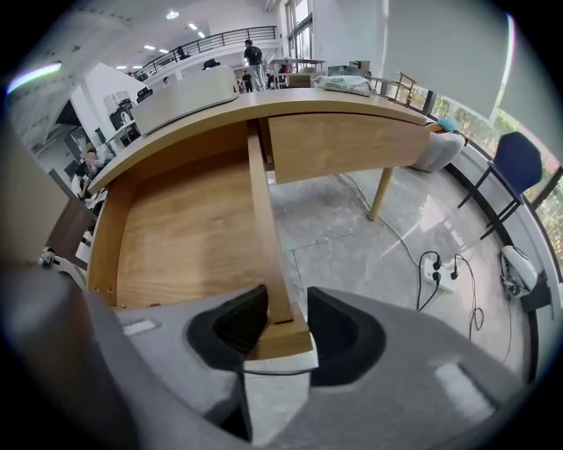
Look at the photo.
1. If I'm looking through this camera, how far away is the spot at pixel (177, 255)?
approx. 16.5 cm
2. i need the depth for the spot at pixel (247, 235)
approx. 17.6 cm
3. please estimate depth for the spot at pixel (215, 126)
approx. 13.2 cm
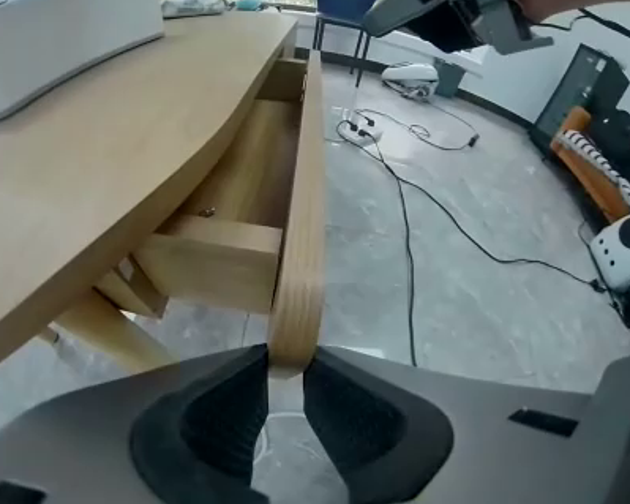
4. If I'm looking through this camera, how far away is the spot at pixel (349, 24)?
approx. 110.8 cm
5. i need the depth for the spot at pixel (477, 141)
approx. 130.8 cm
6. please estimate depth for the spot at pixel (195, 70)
approx. 13.2 cm
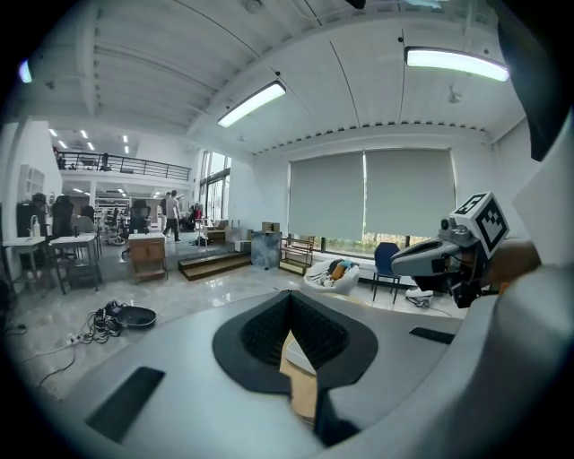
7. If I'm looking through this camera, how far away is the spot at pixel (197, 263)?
approx. 242.4 cm
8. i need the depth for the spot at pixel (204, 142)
approx. 241.4 cm
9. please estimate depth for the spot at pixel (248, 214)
approx. 397.8 cm
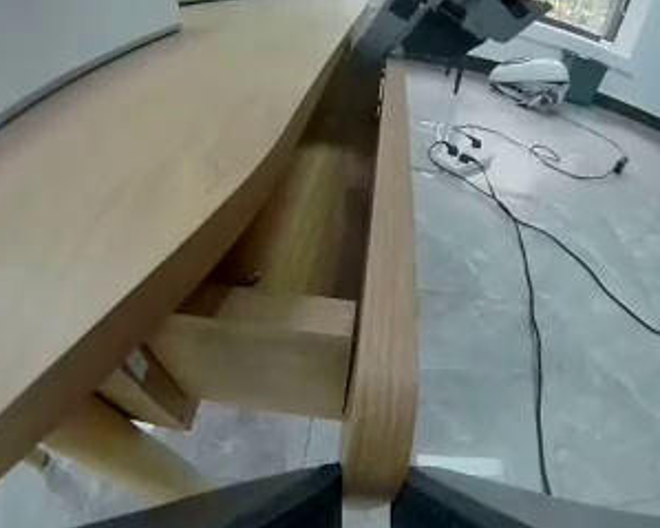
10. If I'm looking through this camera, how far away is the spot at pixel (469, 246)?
approx. 74.2 cm
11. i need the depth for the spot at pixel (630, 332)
approx. 57.0 cm
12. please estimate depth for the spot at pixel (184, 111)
approx. 13.5 cm
